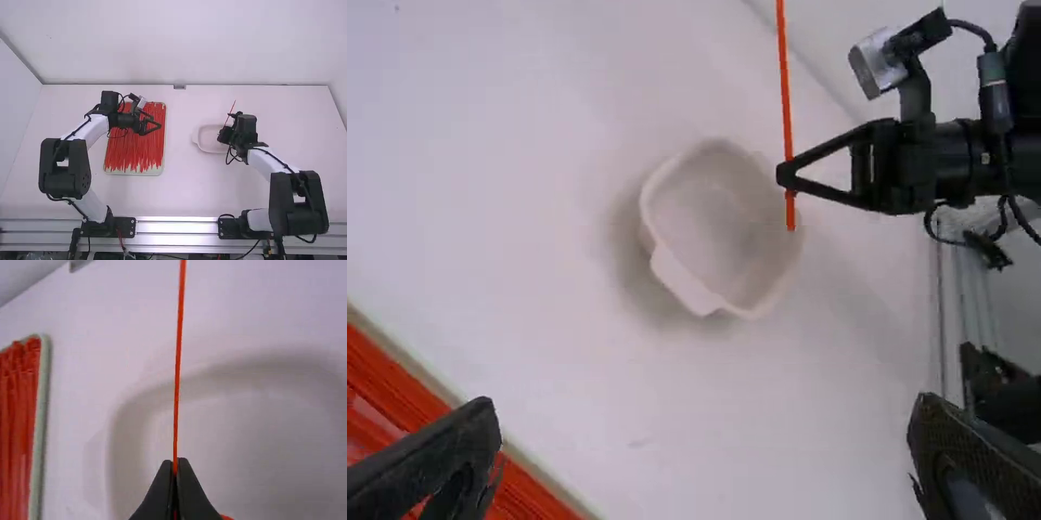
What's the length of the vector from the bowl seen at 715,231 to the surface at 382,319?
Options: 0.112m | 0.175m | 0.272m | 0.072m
0.272m

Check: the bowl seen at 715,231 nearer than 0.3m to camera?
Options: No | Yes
No

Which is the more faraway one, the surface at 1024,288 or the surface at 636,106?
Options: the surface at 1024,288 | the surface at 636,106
the surface at 1024,288

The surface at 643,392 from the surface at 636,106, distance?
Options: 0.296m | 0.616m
0.296m

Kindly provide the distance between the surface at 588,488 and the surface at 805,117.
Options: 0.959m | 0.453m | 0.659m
0.659m

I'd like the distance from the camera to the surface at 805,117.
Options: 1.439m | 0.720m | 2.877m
0.720m

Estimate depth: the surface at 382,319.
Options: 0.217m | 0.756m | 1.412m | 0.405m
0.217m

